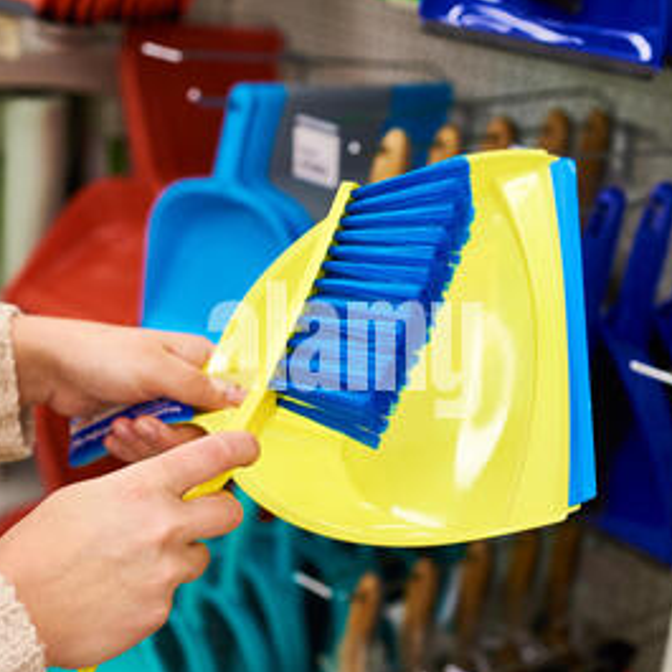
Give an estimate of the overall length of the blue plastic dustpan at (640, 401). 0.25 m
is the yellow plastic dustpan at (452, 394) thinner than 0.11 m across no
What depth would a depth sensor at the camera report for the blue plastic dustpan at (640, 401)? 1.33 m
